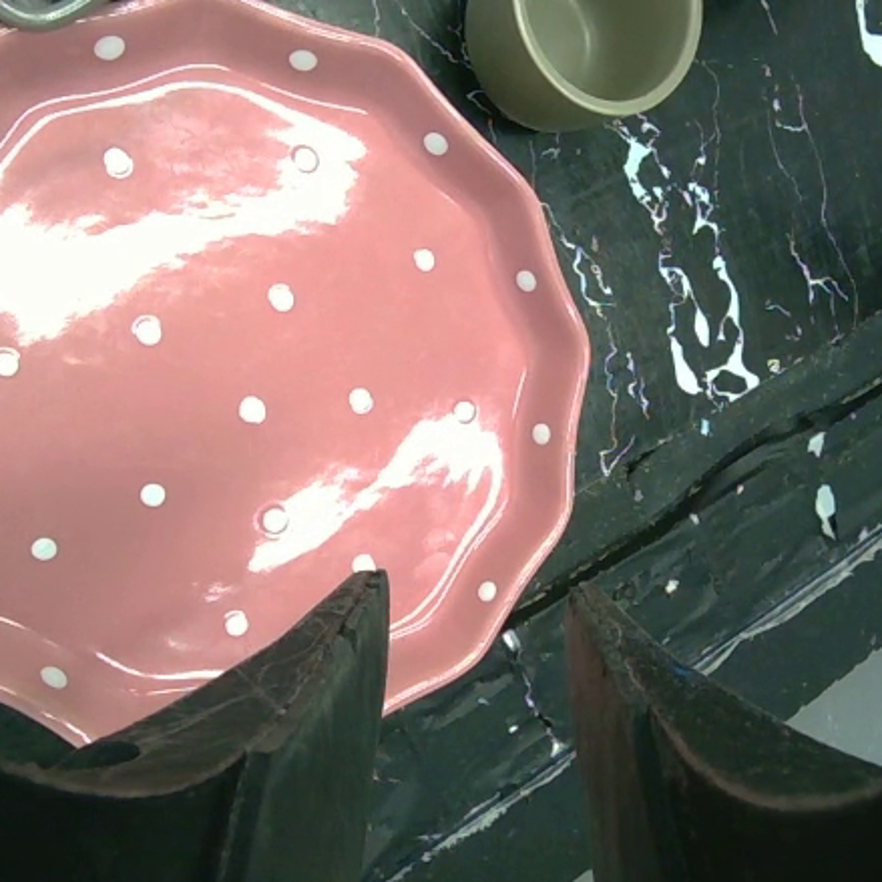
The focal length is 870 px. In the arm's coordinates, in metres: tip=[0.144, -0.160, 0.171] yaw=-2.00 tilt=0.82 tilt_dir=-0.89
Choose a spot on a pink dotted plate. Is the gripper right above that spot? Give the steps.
Pink dotted plate: at (191, 372)
Spot straight below the gripper: (310, 496)
Gap right in the picture ≈ -0.031 m
Gap up in the picture ≈ 0.034 m
Picture right, in the arm's axes = (cos(yaw), sin(yaw)) = (cos(-2.00), sin(-2.00)) = (-0.416, -0.909)
Picture up, in the arm's axes = (-sin(yaw), cos(yaw)) = (0.909, -0.416)
Move = gap right * picture right + gap up * picture up = -0.031 * (-0.416, -0.909) + 0.034 * (0.909, -0.416) = (0.044, 0.014) m
Goal = tip + move = (0.144, -0.160) + (0.044, 0.014) = (0.188, -0.146) m
Length of the move = sqrt(0.044^2 + 0.014^2) = 0.046 m
Lined up (within 0.02 m)? 0.046 >= 0.02, so no
